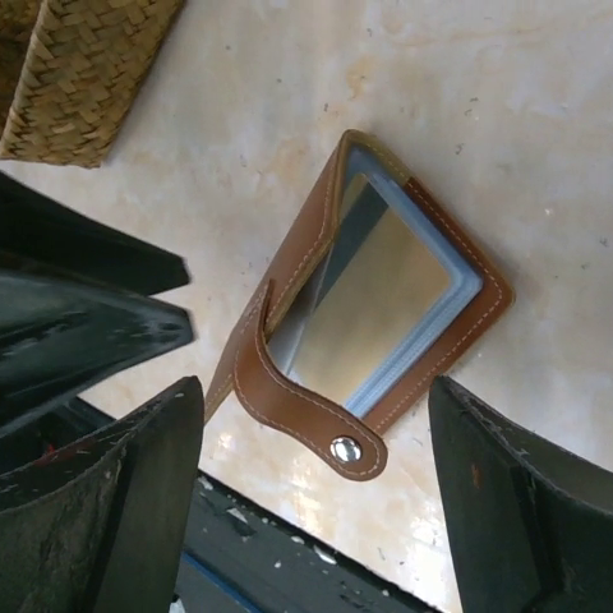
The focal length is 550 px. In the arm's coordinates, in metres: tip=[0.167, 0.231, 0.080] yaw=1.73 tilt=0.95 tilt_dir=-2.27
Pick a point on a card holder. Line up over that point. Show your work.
Card holder: pixel (381, 294)
Going straight down, the gripper lands at: (437, 343)
Error right in the picture: about -0.024 m
Error up in the picture: about 0.015 m
Picture right, in the arm's axes = (cos(yaw), sin(yaw)) = (cos(1.73), sin(1.73)) = (-0.159, 0.987)
Picture up, in the arm's axes = (-sin(yaw), cos(yaw)) = (-0.987, -0.159)
Move = error right * picture right + error up * picture up = -0.024 * (-0.159, 0.987) + 0.015 * (-0.987, -0.159) = (-0.011, -0.026) m
Goal = tip + move = (0.167, 0.231) + (-0.011, -0.026) = (0.156, 0.205) m
Distance to move = sqrt((-0.011)^2 + (-0.026)^2) = 0.028 m
Lined up already (within 0.02 m)? 0.028 >= 0.02, so no
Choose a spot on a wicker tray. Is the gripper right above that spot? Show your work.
Wicker tray: pixel (50, 56)
Going straight down, the gripper lands at: (437, 343)
Error right in the picture: about -0.167 m
Error up in the picture: about 0.110 m
Picture right, in the arm's axes = (cos(yaw), sin(yaw)) = (cos(1.73), sin(1.73)) = (-0.159, 0.987)
Picture up, in the arm's axes = (-sin(yaw), cos(yaw)) = (-0.987, -0.159)
Move = error right * picture right + error up * picture up = -0.167 * (-0.159, 0.987) + 0.110 * (-0.987, -0.159) = (-0.082, -0.182) m
Goal = tip + move = (0.167, 0.231) + (-0.082, -0.182) = (0.085, 0.049) m
Distance to move = sqrt((-0.082)^2 + (-0.182)^2) = 0.200 m
Lined up (within 0.02 m)? 0.200 >= 0.02, so no
